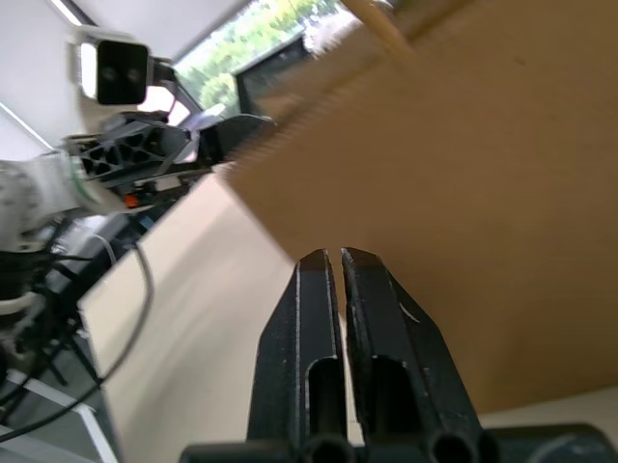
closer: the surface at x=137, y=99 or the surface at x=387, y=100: the surface at x=387, y=100
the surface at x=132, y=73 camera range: 0.248 m
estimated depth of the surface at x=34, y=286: 0.320 m
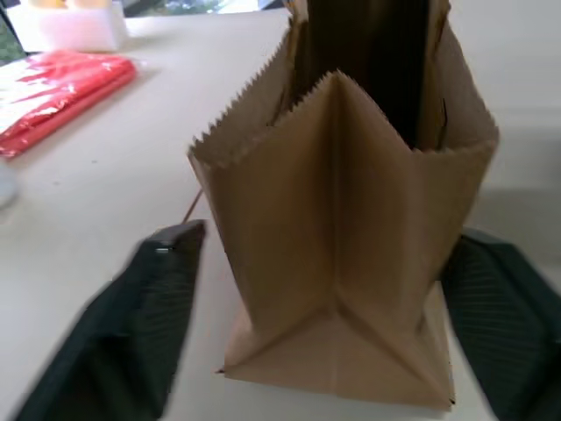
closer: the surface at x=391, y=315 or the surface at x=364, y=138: the surface at x=364, y=138
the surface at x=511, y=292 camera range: 0.064 m
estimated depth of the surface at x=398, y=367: 0.107 m
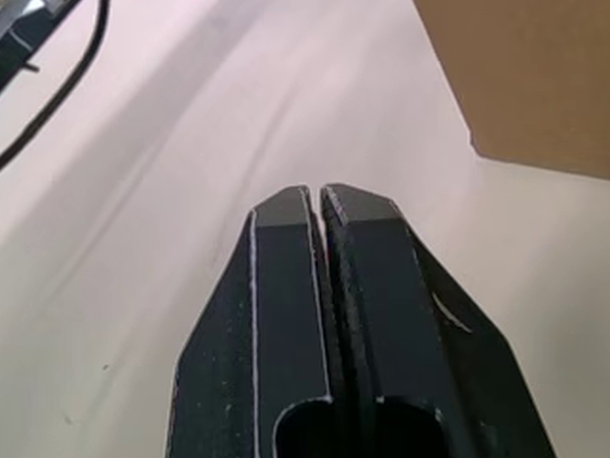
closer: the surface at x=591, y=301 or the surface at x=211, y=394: the surface at x=211, y=394
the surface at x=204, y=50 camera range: 0.424 m
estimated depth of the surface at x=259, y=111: 0.342 m
